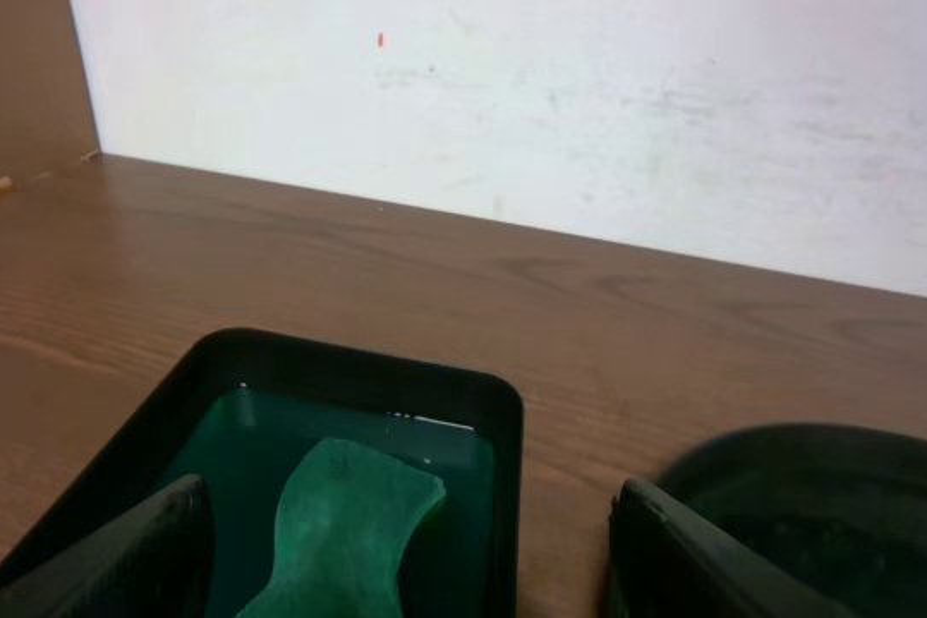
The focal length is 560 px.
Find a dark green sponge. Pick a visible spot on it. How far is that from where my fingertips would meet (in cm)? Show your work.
Where the fingertips would meet: at (408, 507), depth ≈ 9.5 cm
Dark green sponge: at (359, 498), depth ≈ 25.0 cm
Ahead = object depth - fingertip depth = 25.0 - 9.5 = 15.5 cm
Right of the fingertips ≈ -2.3 cm
Down from the fingertips ≈ 5.1 cm
Total distance = √(ahead² + right² + down²) = √(15.5² + (-2.3)² + 5.1²) = 16.5 cm
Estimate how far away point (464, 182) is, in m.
0.593
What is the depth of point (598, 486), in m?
0.309
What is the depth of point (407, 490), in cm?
25.7
